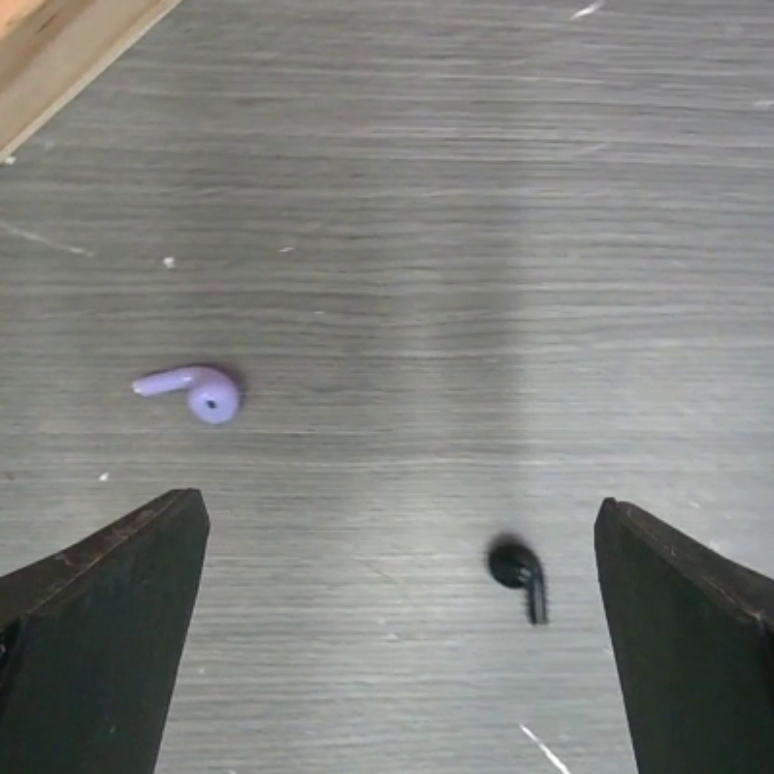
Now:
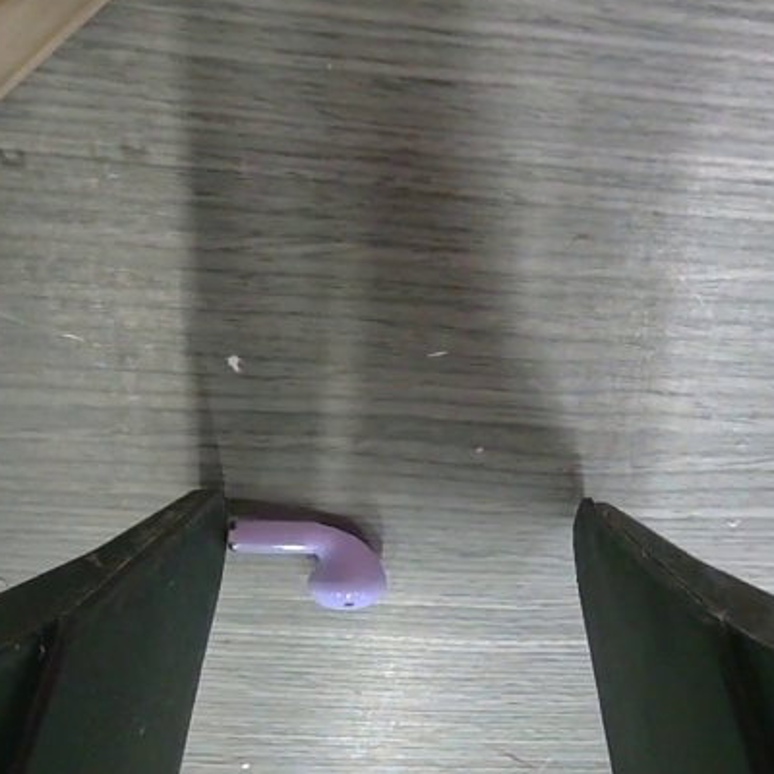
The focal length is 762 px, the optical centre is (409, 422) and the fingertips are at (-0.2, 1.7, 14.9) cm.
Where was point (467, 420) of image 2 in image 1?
[311, 292]
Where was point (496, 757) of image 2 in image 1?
[368, 573]
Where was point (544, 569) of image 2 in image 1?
[375, 400]
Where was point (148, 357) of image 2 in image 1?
[119, 260]
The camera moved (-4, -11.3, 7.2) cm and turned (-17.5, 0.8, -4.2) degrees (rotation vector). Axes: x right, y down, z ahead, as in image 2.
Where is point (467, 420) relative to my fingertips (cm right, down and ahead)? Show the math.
Same point in image 1: (311, 292)
Lens distortion: small
Without the rotation = (311, 292) rotated by (17.5, -0.8, 4.2) degrees = (309, 22)
Disparity in y = 22 − 420 = -398 px
Pixels from centre = 22 − 422 = -400 px
Depth = (focal length × move down − pixels from centre × move ahead) ÷ disparity = (762 × (-11.3) − (-400) × 7.2) ÷ (-398) = (-8610.6 − (-2880)) ÷ (-398) = -5730.6 ÷ (-398) = 14.4 cm
Right of the camera = (x − centre x) × depth ÷ focal length = (467 − 409) × 14.4 ÷ 762 = 1.1 cm
Down from the camera = (y − centre y) × depth ÷ focal length = (420 − 422) × 14.4 ÷ 762 = 0.0 cm
From the fingertips = (right, down, depth) − fingertips = (1.1, 0.0, 14.4) − (-0.2, 1.7, 14.9) = (1.3, -1.7, -0.5) cm
Would closing now pinch that exact spot? maybe
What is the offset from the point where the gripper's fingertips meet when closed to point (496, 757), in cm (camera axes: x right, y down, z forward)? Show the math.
Same point in image 1: (368, 573)
Lens distortion: small
Without the rotation = (368, 573) rotated by (17.5, -0.8, 4.2) degrees = (356, 334)
Disparity in y = 334 − 757 = -423 px
Pixels from centre = 334 − 422 = -88 px
Depth = (focal length × move down − pixels from centre × move ahead) ÷ disparity = (762 × (-11.3) − (-88) × 7.2) ÷ (-423) = (-8610.6 − (-633.6)) ÷ (-423) = -7977 ÷ (-423) = 18.9 cm
Right of the camera = (x − centre x) × depth ÷ focal length = (496 − 409) × 18.9 ÷ 762 = 2.2 cm
Down from the camera = (y − centre y) × depth ÷ focal length = (757 − 422) × 18.9 ÷ 762 = 8.3 cm
From the fingertips = (right, down, depth) − fingertips = (2.2, 8.3, 18.9) − (-0.2, 1.7, 14.9) = (2.4, 6.6, 4.0) cm
Would closing now pinch that exact spot? no
